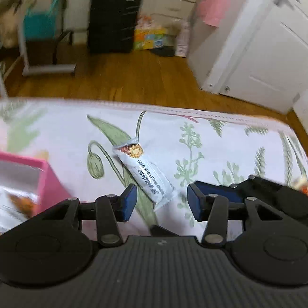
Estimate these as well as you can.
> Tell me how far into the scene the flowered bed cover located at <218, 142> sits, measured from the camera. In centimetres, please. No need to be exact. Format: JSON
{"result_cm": 32}
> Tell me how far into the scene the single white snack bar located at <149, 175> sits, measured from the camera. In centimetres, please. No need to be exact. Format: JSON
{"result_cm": 23}
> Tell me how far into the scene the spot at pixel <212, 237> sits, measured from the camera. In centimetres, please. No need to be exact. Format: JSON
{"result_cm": 6}
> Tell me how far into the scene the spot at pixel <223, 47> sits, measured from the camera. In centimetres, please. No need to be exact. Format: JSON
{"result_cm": 90}
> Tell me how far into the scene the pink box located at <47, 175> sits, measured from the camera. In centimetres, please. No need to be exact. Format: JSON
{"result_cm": 12}
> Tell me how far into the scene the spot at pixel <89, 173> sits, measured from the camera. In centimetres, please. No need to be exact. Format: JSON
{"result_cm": 24}
